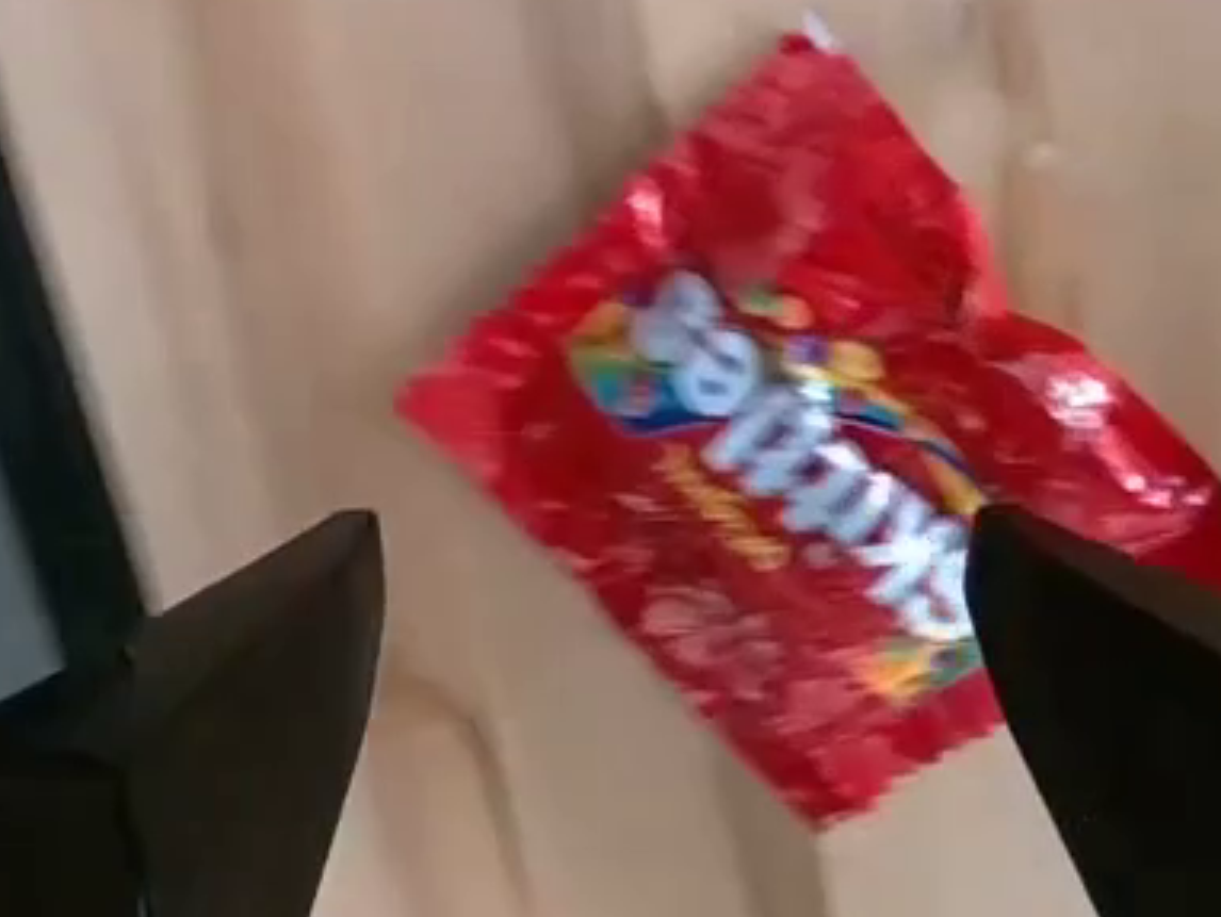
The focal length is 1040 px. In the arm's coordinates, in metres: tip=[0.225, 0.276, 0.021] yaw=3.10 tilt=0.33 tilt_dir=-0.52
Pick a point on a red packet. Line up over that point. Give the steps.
Red packet: pixel (832, 551)
Spot straight below the gripper: (730, 482)
Gap right in the image ≈ 0.013 m
Gap up in the image ≈ -0.008 m
Image right, in the arm's axes = (cos(yaw), sin(yaw)) = (cos(3.10), sin(3.10)) = (-0.999, 0.042)
Image up, in the arm's axes = (-sin(yaw), cos(yaw)) = (-0.042, -0.999)
Move = gap right × image right + gap up × image up = 0.013 × (-0.999, 0.042) + (-0.008) × (-0.042, -0.999) = (-0.013, 0.009) m
Target = tip + move = (0.225, 0.276) + (-0.013, 0.009) = (0.212, 0.285) m
Length of the move = √((-0.013)² + 0.009²) = 0.016 m
Already lined up (within 0.02 m)? 0.016 < 0.02, so yes
